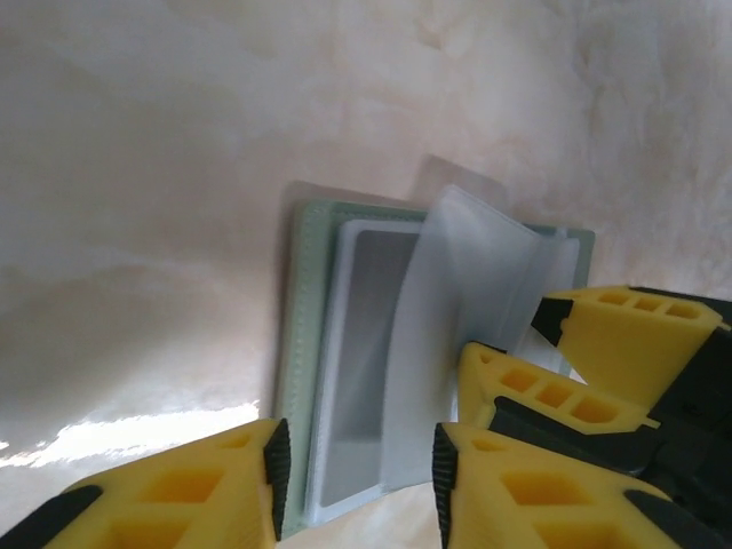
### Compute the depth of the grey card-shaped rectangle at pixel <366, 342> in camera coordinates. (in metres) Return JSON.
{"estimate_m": 0.142}

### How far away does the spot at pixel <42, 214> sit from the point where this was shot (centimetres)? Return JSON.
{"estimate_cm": 8.8}

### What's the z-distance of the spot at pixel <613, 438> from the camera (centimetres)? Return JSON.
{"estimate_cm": 10.9}

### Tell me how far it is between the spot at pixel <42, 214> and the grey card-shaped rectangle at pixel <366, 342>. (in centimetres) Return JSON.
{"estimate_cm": 9.1}

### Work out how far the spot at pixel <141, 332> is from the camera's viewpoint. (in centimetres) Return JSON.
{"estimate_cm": 10.4}

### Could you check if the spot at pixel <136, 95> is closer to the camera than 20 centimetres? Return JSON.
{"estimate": true}

